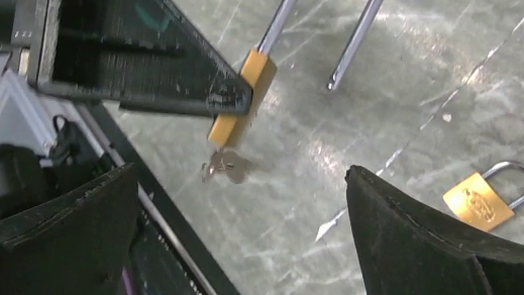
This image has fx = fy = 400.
How far must the fingertips go to be at the padlock at (x=477, y=205)? Roughly is fine.
Answer: ~211 millimeters
How far apart are the jaw tips and the shackle at (x=506, y=165)? Roughly is fine.
Answer: ~221 millimeters
